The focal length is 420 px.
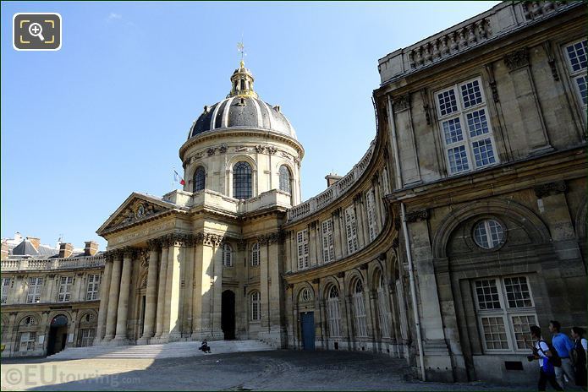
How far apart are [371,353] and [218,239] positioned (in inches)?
576

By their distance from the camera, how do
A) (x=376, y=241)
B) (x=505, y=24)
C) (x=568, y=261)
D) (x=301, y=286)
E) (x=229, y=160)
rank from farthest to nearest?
(x=229, y=160) → (x=301, y=286) → (x=376, y=241) → (x=505, y=24) → (x=568, y=261)

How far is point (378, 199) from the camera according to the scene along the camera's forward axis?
21.6 m

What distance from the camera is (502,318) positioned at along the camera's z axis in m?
12.1

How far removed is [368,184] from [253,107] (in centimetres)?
2278

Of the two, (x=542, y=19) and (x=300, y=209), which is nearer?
(x=542, y=19)

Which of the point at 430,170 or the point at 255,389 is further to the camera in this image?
the point at 430,170

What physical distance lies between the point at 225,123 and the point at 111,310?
63.6 feet

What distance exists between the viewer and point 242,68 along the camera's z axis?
1927 inches

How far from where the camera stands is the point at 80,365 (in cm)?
2025

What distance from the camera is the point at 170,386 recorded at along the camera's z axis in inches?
477

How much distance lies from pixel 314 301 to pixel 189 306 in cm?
888

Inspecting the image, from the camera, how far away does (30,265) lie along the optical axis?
4525cm

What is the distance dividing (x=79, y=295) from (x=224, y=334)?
2118 centimetres

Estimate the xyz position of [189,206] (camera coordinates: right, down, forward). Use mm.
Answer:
(-7990, 805, 32219)

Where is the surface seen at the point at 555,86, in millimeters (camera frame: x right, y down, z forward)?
(7734, -3241, 12516)

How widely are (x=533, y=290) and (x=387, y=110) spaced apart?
760cm

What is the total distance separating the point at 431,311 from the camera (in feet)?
41.9

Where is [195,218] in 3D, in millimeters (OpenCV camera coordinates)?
(-7448, 1687, 31828)

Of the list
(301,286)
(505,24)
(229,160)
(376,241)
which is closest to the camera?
(505,24)

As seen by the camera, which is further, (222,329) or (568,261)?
(222,329)

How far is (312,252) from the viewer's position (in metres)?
30.0

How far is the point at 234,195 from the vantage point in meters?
39.2
